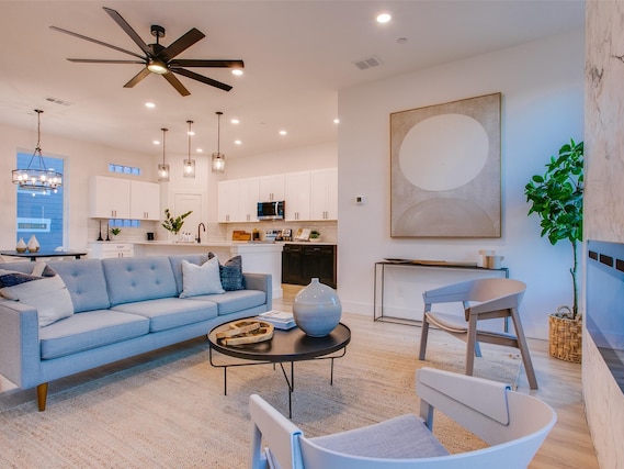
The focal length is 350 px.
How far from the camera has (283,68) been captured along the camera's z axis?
4364 millimetres

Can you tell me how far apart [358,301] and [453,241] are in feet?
4.94

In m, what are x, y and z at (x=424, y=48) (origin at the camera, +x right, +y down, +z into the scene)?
(1.25, -2.05, 3.90)

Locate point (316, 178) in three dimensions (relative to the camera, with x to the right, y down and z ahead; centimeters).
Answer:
(10, -119, 756)

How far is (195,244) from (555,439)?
5288 millimetres

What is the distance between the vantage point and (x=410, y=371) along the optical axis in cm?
282

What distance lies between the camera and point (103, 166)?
8018 millimetres

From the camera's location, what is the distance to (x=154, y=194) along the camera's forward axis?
8.62 metres

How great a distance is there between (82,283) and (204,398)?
1520 millimetres

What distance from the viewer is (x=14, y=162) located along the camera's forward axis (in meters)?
6.72

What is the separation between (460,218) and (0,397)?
436cm

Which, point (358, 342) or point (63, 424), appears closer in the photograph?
point (63, 424)

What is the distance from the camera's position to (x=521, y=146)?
3.79 m

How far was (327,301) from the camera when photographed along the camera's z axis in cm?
226

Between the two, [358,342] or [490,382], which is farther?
[358,342]

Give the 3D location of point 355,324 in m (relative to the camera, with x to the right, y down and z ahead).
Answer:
(0.53, 1.09, 4.28)

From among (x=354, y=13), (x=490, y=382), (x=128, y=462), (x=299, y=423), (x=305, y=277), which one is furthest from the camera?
(x=305, y=277)

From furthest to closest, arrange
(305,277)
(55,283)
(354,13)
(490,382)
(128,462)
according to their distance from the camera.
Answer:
1. (305,277)
2. (354,13)
3. (55,283)
4. (128,462)
5. (490,382)

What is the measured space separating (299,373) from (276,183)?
5913mm

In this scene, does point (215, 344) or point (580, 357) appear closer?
point (215, 344)

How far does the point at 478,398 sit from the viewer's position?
105cm

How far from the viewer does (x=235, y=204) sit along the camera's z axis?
8.81 metres

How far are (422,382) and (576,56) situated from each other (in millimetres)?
3968
